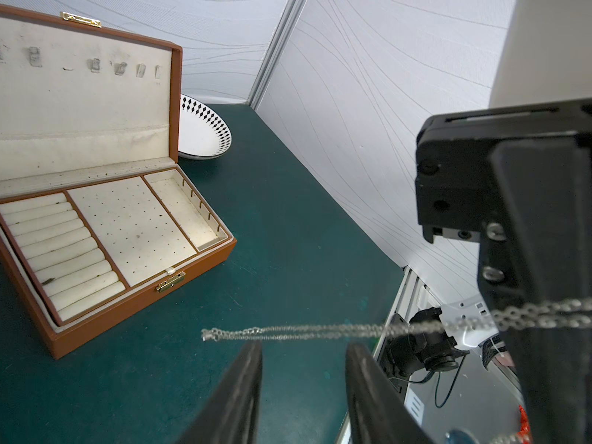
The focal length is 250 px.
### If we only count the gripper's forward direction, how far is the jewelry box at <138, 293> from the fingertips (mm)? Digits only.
157

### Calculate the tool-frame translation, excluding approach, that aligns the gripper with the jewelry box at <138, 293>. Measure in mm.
left 194 / down 119

